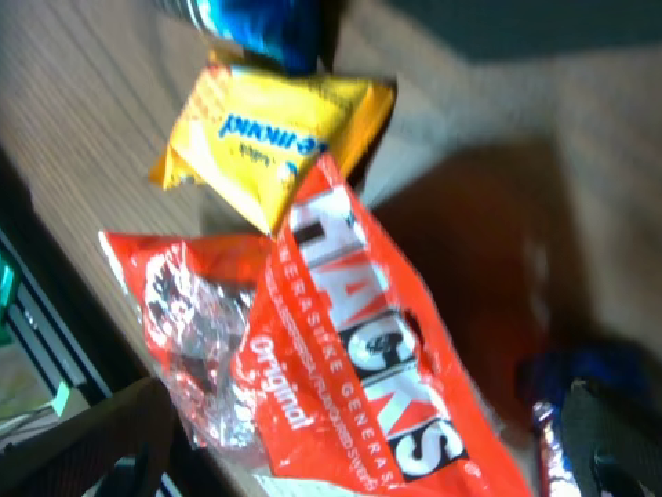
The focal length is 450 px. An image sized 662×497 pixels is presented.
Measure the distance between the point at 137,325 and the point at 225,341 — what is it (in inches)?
4.84

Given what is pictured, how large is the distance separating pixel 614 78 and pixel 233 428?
153 mm

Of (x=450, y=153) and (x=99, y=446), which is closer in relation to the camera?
(x=99, y=446)

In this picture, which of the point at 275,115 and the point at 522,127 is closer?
the point at 522,127

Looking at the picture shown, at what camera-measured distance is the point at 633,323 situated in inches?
4.69

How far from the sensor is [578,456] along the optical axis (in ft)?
0.274

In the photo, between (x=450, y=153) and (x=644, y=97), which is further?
(x=450, y=153)

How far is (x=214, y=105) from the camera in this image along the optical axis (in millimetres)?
157

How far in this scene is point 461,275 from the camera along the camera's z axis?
0.146m

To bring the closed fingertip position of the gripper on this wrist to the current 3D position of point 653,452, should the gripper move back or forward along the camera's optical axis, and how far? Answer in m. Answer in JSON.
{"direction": "back", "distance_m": 0.033}

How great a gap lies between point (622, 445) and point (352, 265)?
0.072 m

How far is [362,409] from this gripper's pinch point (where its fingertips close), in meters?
0.037

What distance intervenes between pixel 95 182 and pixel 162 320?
0.401 ft

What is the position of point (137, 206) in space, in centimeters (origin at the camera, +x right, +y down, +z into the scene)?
(-10.1, -2.2, 24.1)

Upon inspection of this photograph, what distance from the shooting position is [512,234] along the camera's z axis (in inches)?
5.31

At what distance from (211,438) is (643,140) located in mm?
162

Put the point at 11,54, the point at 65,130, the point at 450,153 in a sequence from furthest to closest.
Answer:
the point at 11,54 > the point at 65,130 > the point at 450,153

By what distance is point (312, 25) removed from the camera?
156mm

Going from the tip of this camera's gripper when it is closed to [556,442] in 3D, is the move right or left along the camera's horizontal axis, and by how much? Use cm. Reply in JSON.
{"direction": "right", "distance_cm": 5.3}

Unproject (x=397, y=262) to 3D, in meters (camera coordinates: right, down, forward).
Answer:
(0.017, 0.004, 0.109)

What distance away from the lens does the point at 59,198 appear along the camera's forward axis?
28.3 cm

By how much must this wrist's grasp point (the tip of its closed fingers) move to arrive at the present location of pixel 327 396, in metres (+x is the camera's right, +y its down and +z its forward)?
(-0.008, 0.008, 0.035)

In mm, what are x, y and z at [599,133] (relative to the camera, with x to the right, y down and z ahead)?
(74, -32, 118)

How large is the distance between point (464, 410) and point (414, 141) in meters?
0.086

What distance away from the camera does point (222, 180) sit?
155 mm

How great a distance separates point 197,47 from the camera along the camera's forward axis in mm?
201

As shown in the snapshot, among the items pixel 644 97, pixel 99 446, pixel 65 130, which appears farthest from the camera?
pixel 65 130
